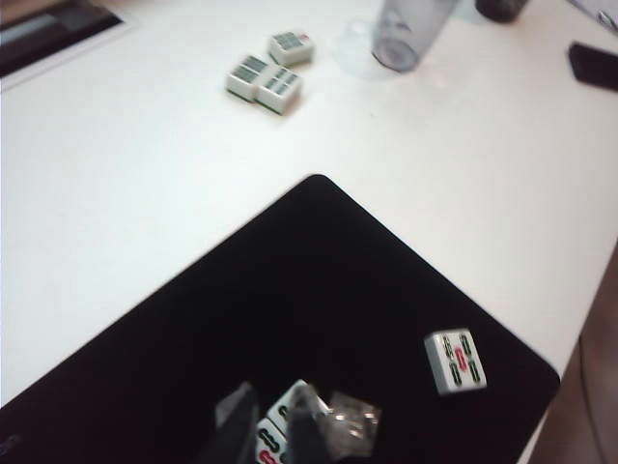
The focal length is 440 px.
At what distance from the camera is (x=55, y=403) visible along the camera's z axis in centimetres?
28.4

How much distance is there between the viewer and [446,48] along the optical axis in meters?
0.587

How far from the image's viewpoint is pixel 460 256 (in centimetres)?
41.5

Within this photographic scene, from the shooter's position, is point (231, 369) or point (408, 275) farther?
point (408, 275)

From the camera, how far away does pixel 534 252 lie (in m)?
0.436

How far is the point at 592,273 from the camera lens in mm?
438

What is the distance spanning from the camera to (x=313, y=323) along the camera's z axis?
348 mm

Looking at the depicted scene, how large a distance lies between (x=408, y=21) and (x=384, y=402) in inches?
15.31

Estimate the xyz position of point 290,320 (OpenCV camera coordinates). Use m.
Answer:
(-0.021, 0.069, 0.345)

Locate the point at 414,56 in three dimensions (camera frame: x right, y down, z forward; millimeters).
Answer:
(116, -210, 523)

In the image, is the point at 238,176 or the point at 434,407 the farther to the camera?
the point at 238,176

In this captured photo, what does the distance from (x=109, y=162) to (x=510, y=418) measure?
1.291 feet

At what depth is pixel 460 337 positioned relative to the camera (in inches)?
13.55

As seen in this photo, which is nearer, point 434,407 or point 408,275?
point 434,407

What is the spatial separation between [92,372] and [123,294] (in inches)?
2.33

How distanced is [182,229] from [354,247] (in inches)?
5.89

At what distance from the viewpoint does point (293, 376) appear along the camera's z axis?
0.324 meters

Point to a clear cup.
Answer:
(407,29)
